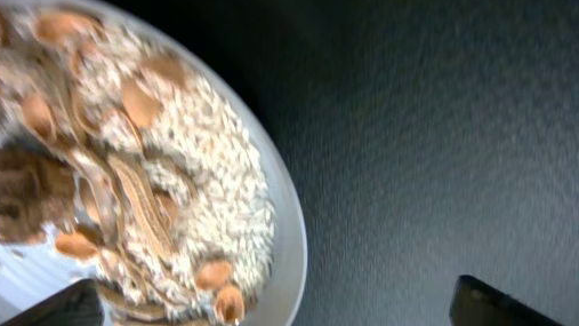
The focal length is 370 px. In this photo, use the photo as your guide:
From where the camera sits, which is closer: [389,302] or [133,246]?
[133,246]

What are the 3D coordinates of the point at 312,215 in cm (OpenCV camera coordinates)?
(0.9, 2.2, 15.4)

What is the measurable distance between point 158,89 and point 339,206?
82mm

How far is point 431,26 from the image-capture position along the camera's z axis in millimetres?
121

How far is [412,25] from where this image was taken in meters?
0.121

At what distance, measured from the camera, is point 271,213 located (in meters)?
0.149

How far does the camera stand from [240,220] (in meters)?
0.149

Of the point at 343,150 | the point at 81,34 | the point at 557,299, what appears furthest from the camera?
the point at 557,299

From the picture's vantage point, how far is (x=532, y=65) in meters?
0.125

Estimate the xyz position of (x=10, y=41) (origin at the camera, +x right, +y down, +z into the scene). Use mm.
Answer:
(-91, -39, 118)

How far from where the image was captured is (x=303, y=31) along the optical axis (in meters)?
0.124

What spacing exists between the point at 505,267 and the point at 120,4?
0.596ft

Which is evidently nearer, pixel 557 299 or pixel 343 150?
pixel 343 150

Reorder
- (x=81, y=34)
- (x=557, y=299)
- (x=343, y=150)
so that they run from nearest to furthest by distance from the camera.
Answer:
(x=81, y=34)
(x=343, y=150)
(x=557, y=299)

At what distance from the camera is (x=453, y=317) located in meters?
0.097

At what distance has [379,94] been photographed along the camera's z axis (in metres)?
0.132

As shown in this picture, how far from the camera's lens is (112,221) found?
142 mm

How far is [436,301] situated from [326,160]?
8.7 cm

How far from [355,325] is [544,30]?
14.2 cm

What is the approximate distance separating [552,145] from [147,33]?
0.479ft

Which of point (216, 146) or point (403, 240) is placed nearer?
point (216, 146)

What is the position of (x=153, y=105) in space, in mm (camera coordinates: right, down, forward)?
(-47, -20, 126)

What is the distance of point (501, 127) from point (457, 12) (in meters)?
0.045
